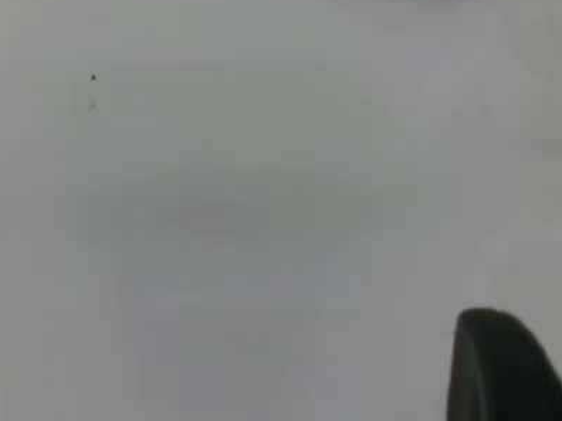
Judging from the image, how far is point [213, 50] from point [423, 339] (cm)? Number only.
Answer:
22.1
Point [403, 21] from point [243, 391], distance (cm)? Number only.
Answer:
25.8
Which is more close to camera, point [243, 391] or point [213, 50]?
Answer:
point [243, 391]
